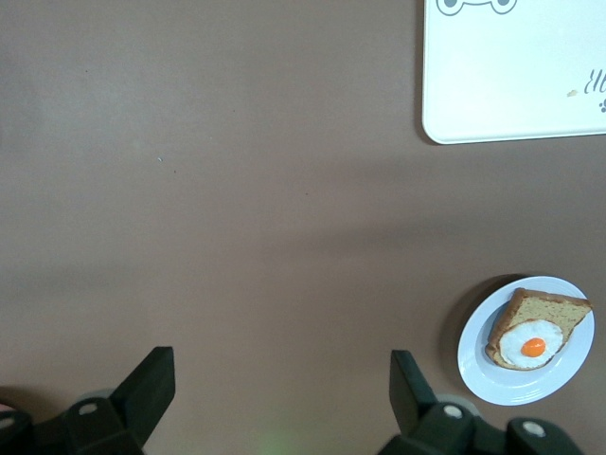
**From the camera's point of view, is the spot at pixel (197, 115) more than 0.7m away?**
no

